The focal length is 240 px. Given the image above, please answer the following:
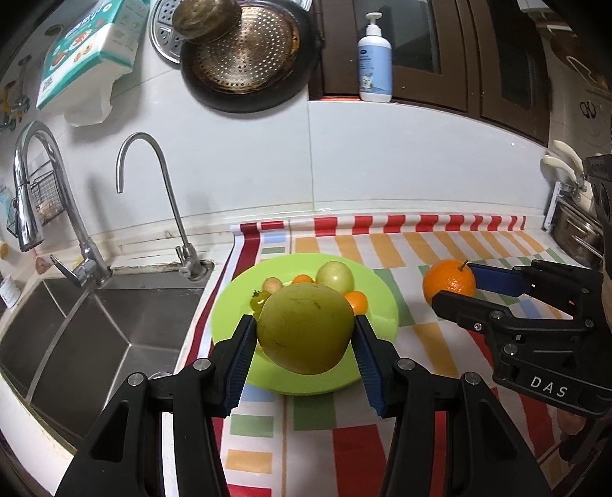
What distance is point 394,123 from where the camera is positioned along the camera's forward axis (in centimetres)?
33.9

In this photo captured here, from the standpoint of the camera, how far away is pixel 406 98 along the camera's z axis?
362mm

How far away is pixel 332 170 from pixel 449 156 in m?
0.243

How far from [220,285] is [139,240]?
0.913 feet

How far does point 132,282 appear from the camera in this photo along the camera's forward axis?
387 mm

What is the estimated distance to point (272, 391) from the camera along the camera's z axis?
187 millimetres

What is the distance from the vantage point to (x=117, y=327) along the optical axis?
29.6 centimetres

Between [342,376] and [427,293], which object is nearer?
[427,293]

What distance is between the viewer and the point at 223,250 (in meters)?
0.429

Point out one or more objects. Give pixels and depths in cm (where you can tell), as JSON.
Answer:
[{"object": "lime-green plate", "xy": [377, 291], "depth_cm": 28.8}, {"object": "steel sink", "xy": [76, 325]}, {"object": "large yellow-green fruit", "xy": [304, 330], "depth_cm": 9.9}, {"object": "pump bottle", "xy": [375, 61]}]

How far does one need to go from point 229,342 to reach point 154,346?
0.264m

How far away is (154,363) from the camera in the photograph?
243 millimetres

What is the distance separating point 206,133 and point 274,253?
0.248 meters

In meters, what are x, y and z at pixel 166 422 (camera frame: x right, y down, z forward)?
(-0.139, 0.165, 0.166)

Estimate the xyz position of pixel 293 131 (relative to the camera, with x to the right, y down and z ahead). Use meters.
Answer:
(-0.016, -0.214, 0.351)

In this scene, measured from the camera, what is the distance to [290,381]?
0.643 ft

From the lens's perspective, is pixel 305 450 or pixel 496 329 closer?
pixel 496 329

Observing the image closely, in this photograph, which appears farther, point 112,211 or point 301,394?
point 112,211
